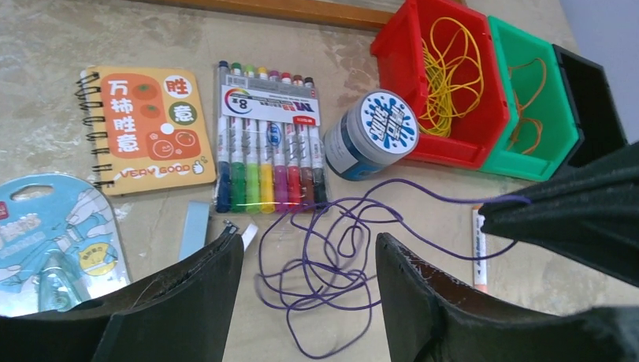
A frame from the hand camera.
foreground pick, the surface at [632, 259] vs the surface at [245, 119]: The surface at [632, 259]
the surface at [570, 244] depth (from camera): 14.5 cm
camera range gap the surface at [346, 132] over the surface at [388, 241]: 16.7 cm
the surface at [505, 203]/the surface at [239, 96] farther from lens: The surface at [239, 96]
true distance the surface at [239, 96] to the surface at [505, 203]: 23.3 cm
